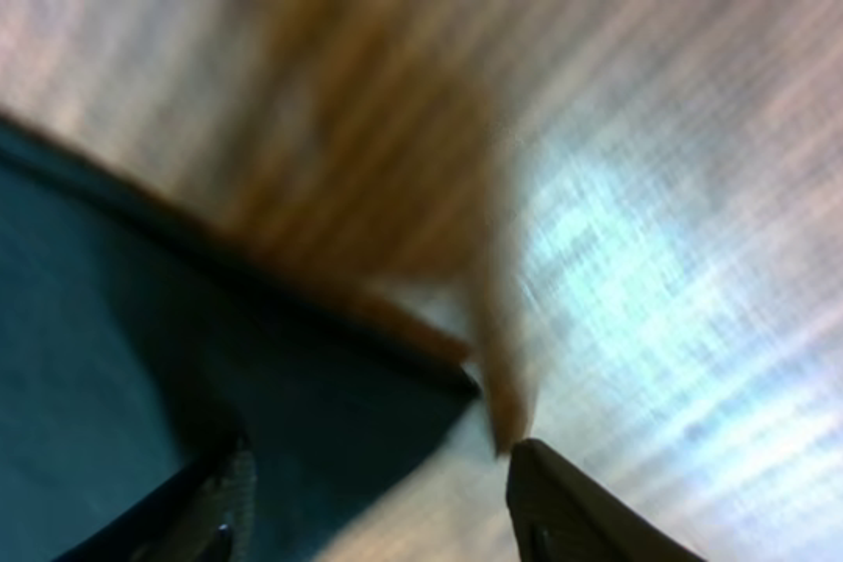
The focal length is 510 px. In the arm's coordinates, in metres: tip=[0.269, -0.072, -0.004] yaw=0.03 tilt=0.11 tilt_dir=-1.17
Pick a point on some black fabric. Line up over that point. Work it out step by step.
Black fabric: pixel (94, 345)
Going straight down, the gripper lands at: (378, 452)
Error right in the picture: about -0.048 m
Error up in the picture: about 0.024 m
Picture right, in the arm's axes = (cos(yaw), sin(yaw)) = (cos(0.03), sin(0.03)) = (1.000, 0.030)
Picture up, in the arm's axes = (-sin(yaw), cos(yaw)) = (-0.030, 1.000)
Move = error right * picture right + error up * picture up = -0.048 * (1.000, 0.030) + 0.024 * (-0.030, 1.000) = (-0.049, 0.023) m
Goal = tip + move = (0.269, -0.072) + (-0.049, 0.023) = (0.220, -0.049) m
Distance to move = sqrt((-0.049)^2 + 0.023^2) = 0.054 m
Lined up before the move (within 0.02 m)? 0.054 >= 0.02, so no
